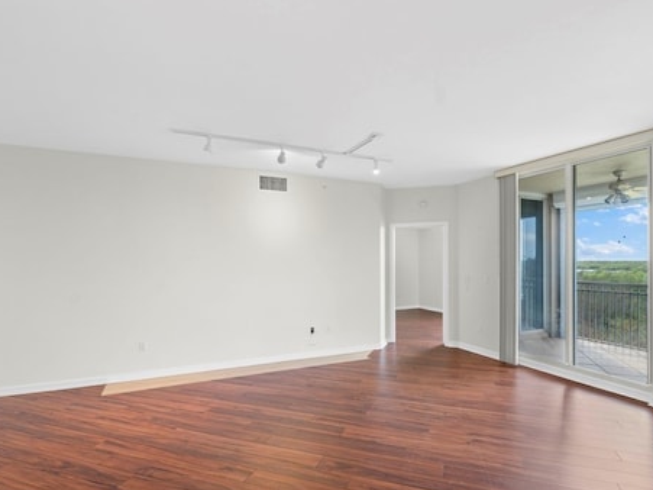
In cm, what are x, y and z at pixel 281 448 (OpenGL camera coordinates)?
(-34, -157, -290)

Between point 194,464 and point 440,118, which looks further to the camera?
point 440,118

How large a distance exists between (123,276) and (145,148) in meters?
1.56

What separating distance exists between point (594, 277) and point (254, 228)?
14.3 ft

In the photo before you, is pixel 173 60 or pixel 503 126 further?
pixel 503 126

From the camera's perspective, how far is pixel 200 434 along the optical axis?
3.20m

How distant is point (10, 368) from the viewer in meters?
4.29

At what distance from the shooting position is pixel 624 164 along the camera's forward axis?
402 cm

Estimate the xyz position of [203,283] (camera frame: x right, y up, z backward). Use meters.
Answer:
(-1.61, -0.52, -5.13)

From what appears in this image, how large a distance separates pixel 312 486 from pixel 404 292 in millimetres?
8707

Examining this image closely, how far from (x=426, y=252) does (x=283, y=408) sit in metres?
7.83

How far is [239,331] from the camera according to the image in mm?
5296

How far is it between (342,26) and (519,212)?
13.5 ft

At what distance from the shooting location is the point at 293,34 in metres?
2.13

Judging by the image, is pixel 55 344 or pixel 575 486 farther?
pixel 55 344

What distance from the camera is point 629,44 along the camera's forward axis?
212cm

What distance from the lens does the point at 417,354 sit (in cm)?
576

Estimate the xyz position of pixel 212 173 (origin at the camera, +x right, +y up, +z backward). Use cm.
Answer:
(-150, 94, -520)

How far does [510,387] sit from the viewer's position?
4.14 meters

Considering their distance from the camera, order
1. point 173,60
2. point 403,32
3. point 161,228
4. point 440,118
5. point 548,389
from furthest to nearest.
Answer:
point 161,228 → point 548,389 → point 440,118 → point 173,60 → point 403,32

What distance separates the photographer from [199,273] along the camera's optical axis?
5.11m

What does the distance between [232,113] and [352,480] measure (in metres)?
2.96

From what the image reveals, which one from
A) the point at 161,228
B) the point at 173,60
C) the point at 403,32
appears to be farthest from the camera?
the point at 161,228
